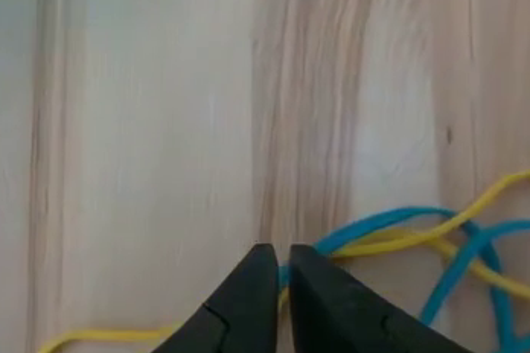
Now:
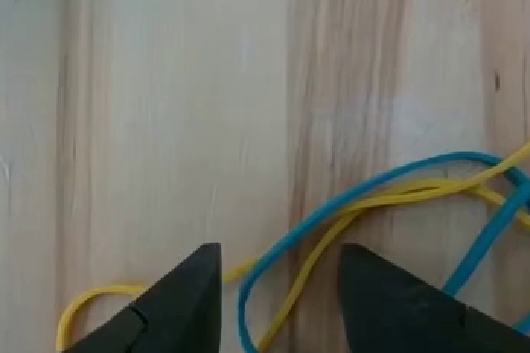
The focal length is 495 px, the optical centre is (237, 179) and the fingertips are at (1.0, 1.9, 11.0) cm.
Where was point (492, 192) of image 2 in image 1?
[448, 243]
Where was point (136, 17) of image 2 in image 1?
[108, 73]
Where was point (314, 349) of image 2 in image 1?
out of view
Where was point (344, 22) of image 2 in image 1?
[306, 78]
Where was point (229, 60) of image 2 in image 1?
[196, 113]
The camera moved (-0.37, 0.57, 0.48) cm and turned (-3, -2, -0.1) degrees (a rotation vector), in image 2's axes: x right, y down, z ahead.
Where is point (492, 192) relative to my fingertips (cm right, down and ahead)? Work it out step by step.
Same point in image 1: (448, 243)
Lens distortion: small
Without the rotation = (448, 243) rotated by (3, 2, 0.1) degrees = (467, 218)
Parallax in y = 218 − 192 = 26 px
Pixels from centre = 218 − 179 = 39 px
Depth = (focal length × move down − pixels from centre × move ahead) / parallax = (495 × 0.57 − 39 × 0.48) / 26 = (282.15 − 18.72) / 26 = 263.43 / 26 = 10.1 cm
Right of the camera = (x − centre x) × depth / focal length = (492 − 237) × 10.1 / 495 = 5.2 cm
Down from the camera = (y − centre y) × depth / focal length = (192 − 179) × 10.1 / 495 = 0.3 cm
Offset = (right, down, depth) − fingertips = (5.2, 0.3, 10.1) − (1.0, 1.9, 11.0) = (4.2, -1.6, -0.9) cm
Would the fingertips close on that exact spot? no
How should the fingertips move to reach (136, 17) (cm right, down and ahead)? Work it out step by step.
Same point in image 1: (108, 73)
Lens distortion: small
Without the rotation = (108, 73) rotated by (3, 2, 0.1) degrees = (125, 46)
Parallax in y = 46 − 17 = 29 px
Pixels from centre = 46 − 179 = -133 px
Depth = (focal length × move down − pixels from centre × move ahead) / parallax = (495 × 0.57 − (-133) × 0.48) / 29 = (282.15 − (-63.84)) / 29 = 345.99 / 29 = 11.9 cm
Right of the camera = (x − centre x) × depth / focal length = (136 − 237) × 11.9 / 495 = -2.4 cm
Down from the camera = (y − centre y) × depth / focal length = (17 − 179) × 11.9 / 495 = -3.9 cm
Offset = (right, down, depth) − fingertips = (-2.4, -3.9, 11.9) − (1.0, 1.9, 11.0) = (-3.4, -5.8, 0.9) cm
Would the fingertips close on that exact spot? no
